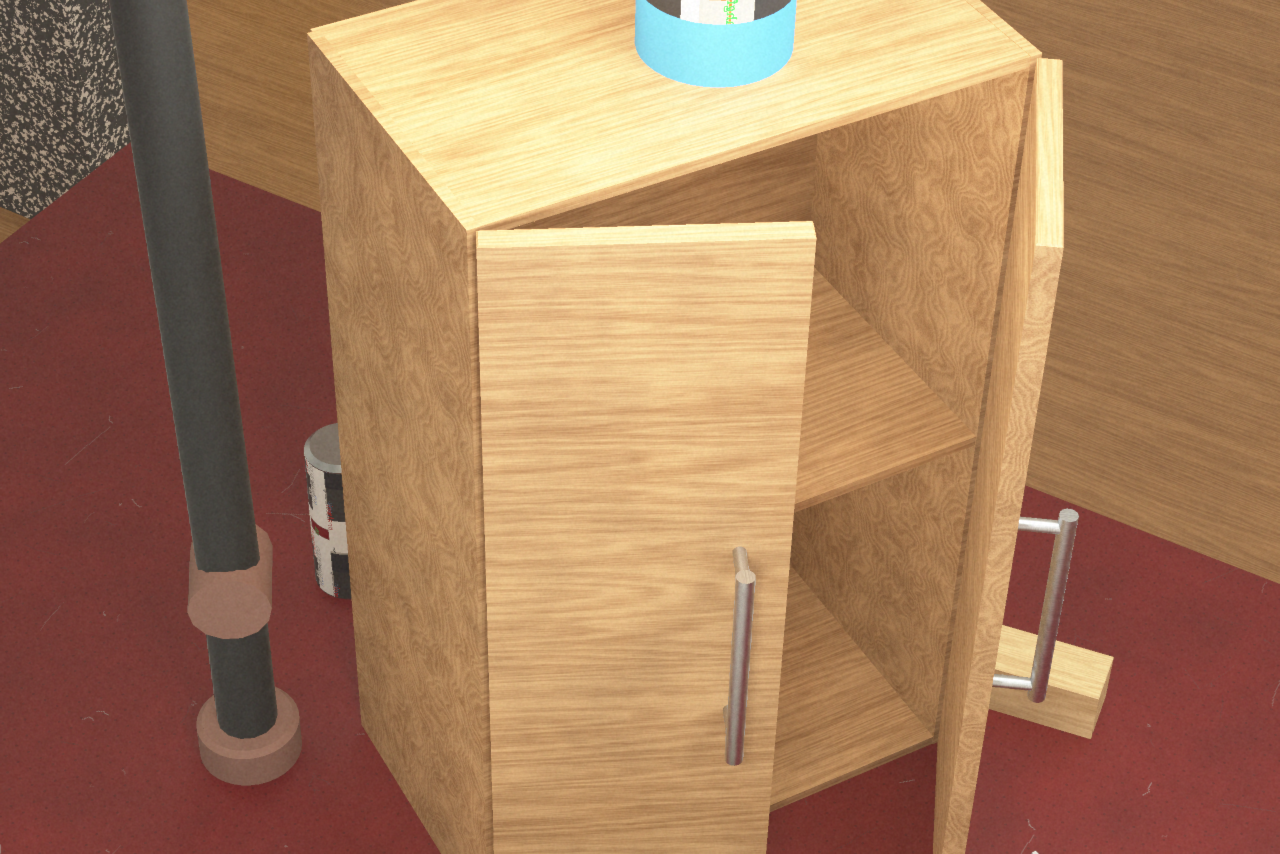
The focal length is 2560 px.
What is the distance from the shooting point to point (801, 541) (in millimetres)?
1877

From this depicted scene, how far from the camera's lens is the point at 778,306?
1.312 meters

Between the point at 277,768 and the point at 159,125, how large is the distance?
0.526 metres

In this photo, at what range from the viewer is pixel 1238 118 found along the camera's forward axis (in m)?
3.777

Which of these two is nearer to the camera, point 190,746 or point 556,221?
point 556,221

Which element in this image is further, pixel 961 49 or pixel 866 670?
pixel 866 670

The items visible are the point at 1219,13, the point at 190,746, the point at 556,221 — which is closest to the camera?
the point at 556,221

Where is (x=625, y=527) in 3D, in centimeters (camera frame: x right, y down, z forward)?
(-0.8, 5.5, 140.9)

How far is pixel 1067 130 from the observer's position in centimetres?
374.5

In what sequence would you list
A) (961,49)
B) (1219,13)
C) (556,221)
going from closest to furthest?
1. (961,49)
2. (556,221)
3. (1219,13)

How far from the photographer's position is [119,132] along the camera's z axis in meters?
3.422

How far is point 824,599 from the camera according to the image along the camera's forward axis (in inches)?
73.74

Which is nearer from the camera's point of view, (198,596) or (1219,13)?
(198,596)

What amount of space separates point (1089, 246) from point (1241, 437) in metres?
0.418

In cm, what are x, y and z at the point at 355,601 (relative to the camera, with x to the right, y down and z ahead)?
(-18.9, 11.6, 170.1)

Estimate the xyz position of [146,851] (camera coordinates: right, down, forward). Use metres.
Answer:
(-0.329, 0.283, 1.703)

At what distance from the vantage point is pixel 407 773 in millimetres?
1720

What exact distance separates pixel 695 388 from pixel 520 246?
0.437 feet

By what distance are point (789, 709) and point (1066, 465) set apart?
147.2 cm

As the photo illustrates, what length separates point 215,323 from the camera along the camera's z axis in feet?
4.923

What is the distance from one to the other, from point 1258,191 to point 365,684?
223.5 centimetres

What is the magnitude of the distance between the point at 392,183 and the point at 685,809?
0.451 m

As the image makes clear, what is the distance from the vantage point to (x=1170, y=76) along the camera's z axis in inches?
151.84
